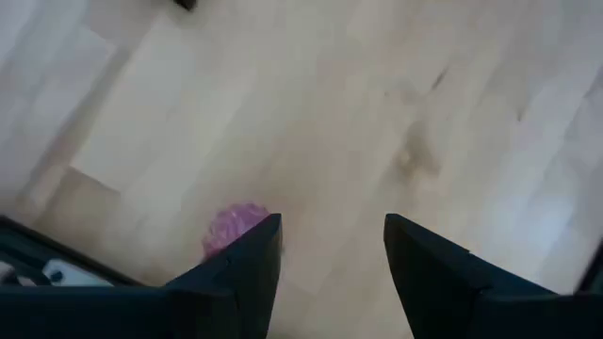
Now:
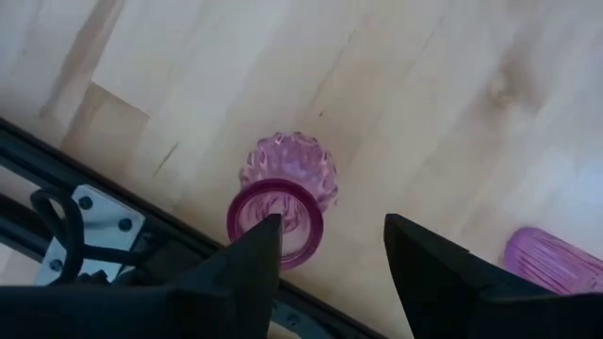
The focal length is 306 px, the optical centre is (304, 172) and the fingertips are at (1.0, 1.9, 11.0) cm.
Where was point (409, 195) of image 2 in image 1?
[347, 248]
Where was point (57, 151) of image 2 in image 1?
[32, 230]
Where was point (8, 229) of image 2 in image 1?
out of view
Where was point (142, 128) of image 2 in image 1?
[114, 205]
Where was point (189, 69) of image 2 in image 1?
[158, 155]
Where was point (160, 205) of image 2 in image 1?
[129, 273]
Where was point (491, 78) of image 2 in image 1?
[399, 152]
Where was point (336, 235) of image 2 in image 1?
[292, 287]
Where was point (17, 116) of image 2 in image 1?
out of view
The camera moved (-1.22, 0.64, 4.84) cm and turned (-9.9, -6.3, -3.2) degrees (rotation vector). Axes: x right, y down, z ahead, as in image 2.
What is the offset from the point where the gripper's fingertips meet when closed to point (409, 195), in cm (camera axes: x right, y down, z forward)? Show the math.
In image 1: (347, 248)
Lens distortion: small
Corrected for the turn = (347, 248) rotated by (9.9, 6.3, 3.2) degrees = (377, 198)
Parallax in x = 377 - 409 = -32 px
Pixels from centre = 377 - 304 = 73 px
Depth = (focal length × move right - pixels from centre × move ahead) / parallax = (306 × (-1.22) - 73 × 4.84) / (-32) = (-373.32 - 353.32) / (-32) = -726.64 / (-32) = 22.7 cm
Right of the camera = (x - centre x) × depth / focal length = (409 - 304) × 22.7 / 306 = 7.8 cm
Down from the camera = (y - centre y) × depth / focal length = (195 - 172) × 22.7 / 306 = 1.7 cm
From the fingertips = (right, down, depth) - fingertips = (7.8, 1.7, 22.7) - (1.0, 1.9, 11.0) = (6.8, -0.2, 11.7) cm
Between the fingers? no
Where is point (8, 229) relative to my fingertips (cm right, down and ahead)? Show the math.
In image 1: out of view, so can't triangulate
Estimated depth ≈ 22.3 cm
Right of the camera ≈ -21.8 cm
Down from the camera ≈ 4.2 cm
From the fingertips = (right, down, depth) - fingertips = (-21.8, 4.2, 22.3) - (1.0, 1.9, 11.0) = (-22.8, 2.3, 11.3) cm
Between the fingers? no
